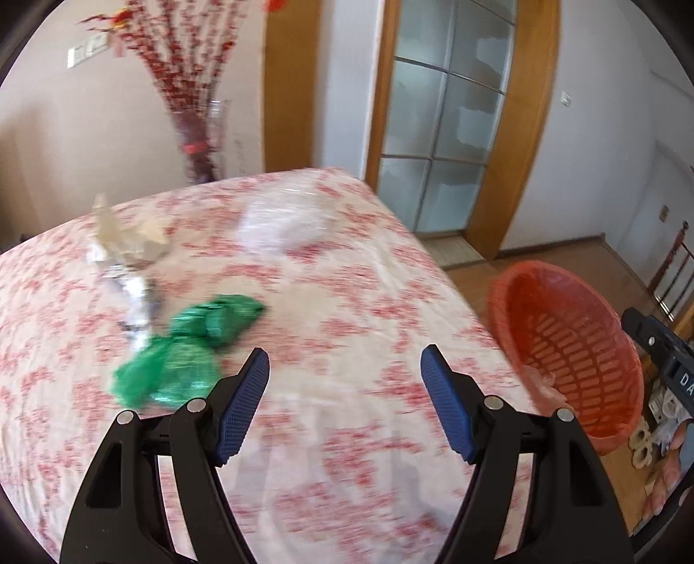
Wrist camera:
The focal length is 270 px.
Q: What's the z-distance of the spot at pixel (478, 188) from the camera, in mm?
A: about 1554 millimeters
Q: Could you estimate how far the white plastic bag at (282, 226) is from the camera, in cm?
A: about 25.5 centimeters
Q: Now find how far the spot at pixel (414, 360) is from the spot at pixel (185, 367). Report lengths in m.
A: about 0.161 meters
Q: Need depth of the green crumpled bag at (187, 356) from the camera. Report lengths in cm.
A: about 14.7 centimeters
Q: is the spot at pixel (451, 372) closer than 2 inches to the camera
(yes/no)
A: no
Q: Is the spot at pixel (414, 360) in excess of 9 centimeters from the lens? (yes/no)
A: yes
